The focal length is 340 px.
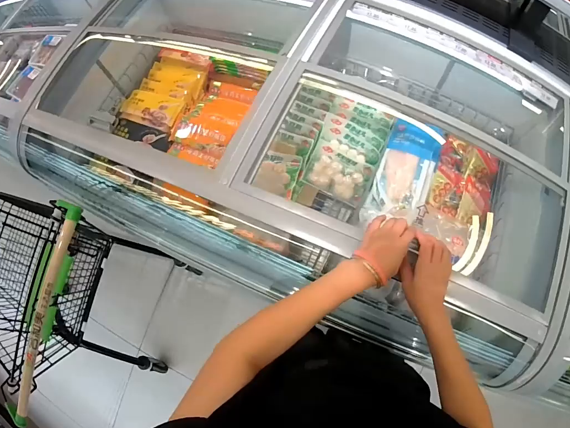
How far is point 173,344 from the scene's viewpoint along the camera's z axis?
4.604 ft

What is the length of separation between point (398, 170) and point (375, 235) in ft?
1.618

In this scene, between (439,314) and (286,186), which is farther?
(286,186)

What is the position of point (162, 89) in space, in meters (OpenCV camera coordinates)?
(-0.444, -0.461, 1.125)

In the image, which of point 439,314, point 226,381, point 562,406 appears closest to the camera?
point 226,381

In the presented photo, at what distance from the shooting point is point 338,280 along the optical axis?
45.0cm

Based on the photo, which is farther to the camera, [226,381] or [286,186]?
[286,186]

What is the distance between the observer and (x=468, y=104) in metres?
0.917

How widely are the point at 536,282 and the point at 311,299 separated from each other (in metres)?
0.522

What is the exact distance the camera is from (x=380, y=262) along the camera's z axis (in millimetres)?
479

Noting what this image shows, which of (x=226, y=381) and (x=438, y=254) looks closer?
(x=226, y=381)

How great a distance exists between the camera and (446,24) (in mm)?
727

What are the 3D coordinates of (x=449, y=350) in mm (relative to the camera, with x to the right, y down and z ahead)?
(241, 194, 425)

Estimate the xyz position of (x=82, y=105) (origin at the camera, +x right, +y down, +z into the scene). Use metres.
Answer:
(-0.664, -0.374, 0.940)

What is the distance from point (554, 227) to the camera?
59.3cm

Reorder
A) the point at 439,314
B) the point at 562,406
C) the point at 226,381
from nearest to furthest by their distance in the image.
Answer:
the point at 226,381 < the point at 439,314 < the point at 562,406

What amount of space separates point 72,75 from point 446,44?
1078 millimetres

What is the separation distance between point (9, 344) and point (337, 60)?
4.585 feet

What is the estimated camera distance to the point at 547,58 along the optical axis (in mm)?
673

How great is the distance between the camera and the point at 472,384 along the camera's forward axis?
1.262ft

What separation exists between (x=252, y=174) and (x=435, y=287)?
393mm

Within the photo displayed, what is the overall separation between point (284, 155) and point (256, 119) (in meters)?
0.390

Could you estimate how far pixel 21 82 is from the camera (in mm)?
1131
